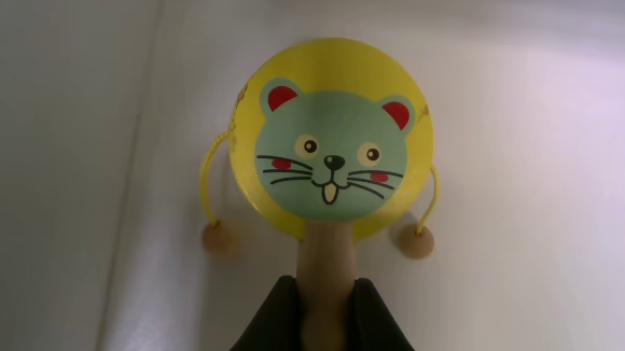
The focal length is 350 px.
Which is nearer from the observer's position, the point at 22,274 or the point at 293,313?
the point at 293,313

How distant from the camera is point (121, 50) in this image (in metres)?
0.164

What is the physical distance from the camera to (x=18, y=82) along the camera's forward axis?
181 mm

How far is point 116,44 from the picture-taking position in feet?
0.539

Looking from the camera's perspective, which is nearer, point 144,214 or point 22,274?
point 144,214

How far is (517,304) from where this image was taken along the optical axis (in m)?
0.139

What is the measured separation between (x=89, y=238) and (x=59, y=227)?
0.067 ft

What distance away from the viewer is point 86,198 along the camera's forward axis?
16.4 cm

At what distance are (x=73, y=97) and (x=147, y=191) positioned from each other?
2.63 inches

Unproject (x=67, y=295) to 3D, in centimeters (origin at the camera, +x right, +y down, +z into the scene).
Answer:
(-11.0, 5.4, 16.1)

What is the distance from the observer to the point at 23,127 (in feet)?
0.592

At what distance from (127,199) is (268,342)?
0.114m

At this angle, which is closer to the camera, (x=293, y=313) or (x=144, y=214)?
(x=293, y=313)

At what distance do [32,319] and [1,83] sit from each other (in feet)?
0.390

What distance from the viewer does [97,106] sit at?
16.5 centimetres

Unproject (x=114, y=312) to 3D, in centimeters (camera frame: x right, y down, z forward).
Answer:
(-8.0, 5.6, 14.5)

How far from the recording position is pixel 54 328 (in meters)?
0.163
